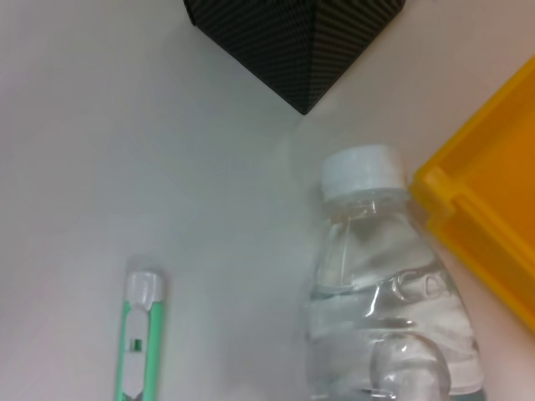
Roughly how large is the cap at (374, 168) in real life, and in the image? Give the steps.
Physical span: about 3.0 cm
Opposite edges: (321, 177), (403, 164)
Span in pixels = sqrt((403 - 321)^2 + (177 - 164)^2) = 83 px
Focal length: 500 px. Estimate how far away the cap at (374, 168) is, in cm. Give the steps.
Depth = focal length * physical span / span in pixels = 500 * 3.0 / 83 = 18.1 cm
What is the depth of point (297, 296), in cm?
21.2
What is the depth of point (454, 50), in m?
0.233
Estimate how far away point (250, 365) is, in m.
0.207
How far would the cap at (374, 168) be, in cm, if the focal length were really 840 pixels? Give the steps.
Depth = focal length * physical span / span in pixels = 840 * 3.0 / 83 = 30.4 cm
